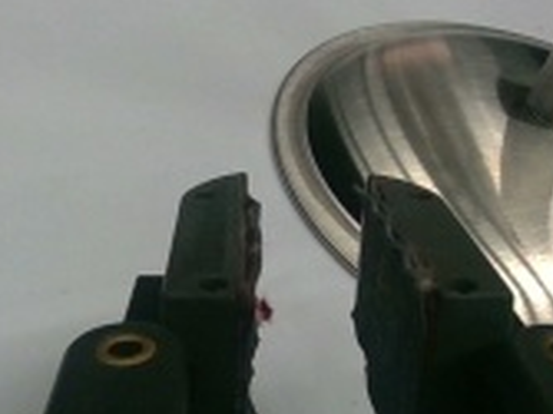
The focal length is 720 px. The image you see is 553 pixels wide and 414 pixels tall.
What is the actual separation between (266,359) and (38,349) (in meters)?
0.045

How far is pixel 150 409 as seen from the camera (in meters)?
0.063

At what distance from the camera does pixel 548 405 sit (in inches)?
2.59

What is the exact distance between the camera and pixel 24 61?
20.2 cm

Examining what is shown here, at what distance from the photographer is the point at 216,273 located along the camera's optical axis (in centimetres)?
8.0

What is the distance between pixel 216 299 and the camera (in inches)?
2.96

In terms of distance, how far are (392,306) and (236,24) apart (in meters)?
0.166

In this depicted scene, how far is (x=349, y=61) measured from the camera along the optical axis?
22.4 centimetres

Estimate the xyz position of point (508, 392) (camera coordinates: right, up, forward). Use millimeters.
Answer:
(23, -18, 72)

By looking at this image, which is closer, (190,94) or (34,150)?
(34,150)

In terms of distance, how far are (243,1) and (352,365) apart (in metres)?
0.147

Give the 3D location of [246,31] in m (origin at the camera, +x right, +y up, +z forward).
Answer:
(-0.010, 0.057, 0.235)

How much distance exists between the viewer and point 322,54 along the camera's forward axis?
22.7cm

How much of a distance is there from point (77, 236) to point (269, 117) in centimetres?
7.0

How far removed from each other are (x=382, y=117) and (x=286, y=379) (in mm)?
92

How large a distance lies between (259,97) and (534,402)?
5.99 inches

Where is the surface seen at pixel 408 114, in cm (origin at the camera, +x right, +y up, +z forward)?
(3.8, 2.7, 20.9)

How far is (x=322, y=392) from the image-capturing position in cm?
14.1

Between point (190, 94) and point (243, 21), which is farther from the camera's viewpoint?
point (243, 21)

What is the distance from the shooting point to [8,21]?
0.704ft

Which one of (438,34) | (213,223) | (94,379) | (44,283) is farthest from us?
(438,34)

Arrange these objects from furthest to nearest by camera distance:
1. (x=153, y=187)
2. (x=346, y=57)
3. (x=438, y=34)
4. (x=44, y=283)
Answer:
(x=438, y=34), (x=346, y=57), (x=153, y=187), (x=44, y=283)

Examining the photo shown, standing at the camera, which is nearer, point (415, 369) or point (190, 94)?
point (415, 369)
